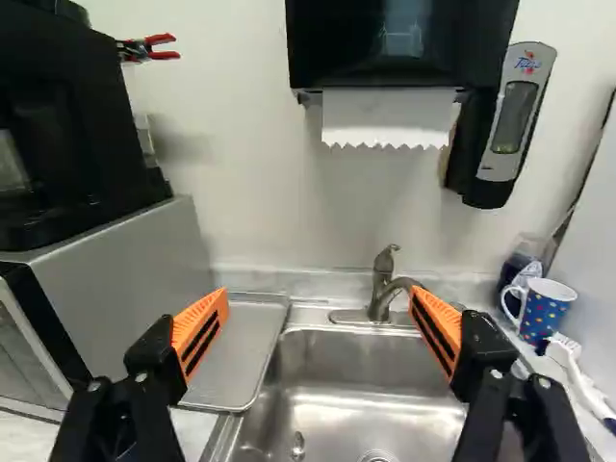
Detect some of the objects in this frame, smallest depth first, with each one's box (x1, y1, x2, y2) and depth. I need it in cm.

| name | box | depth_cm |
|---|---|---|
| black paper towel dispenser | [286, 0, 519, 95] | 28.5 |
| silver microwave | [0, 196, 214, 410] | 29.9 |
| white paper towel | [321, 89, 459, 148] | 35.1 |
| red clamp | [116, 33, 181, 63] | 40.3 |
| gray metal tray | [180, 294, 290, 412] | 46.4 |
| blue polka dot mug | [500, 277, 578, 346] | 48.6 |
| metal faucet | [329, 244, 424, 327] | 52.6 |
| stainless steel sink | [201, 325, 466, 462] | 61.6 |

